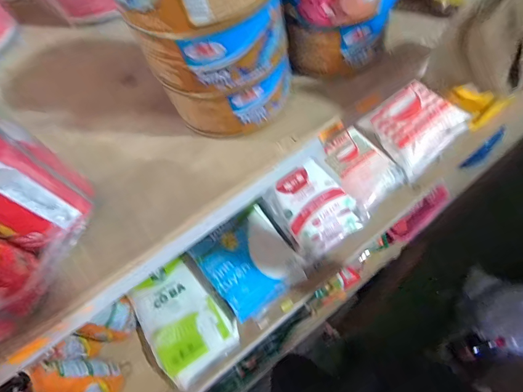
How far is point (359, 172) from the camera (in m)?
0.628
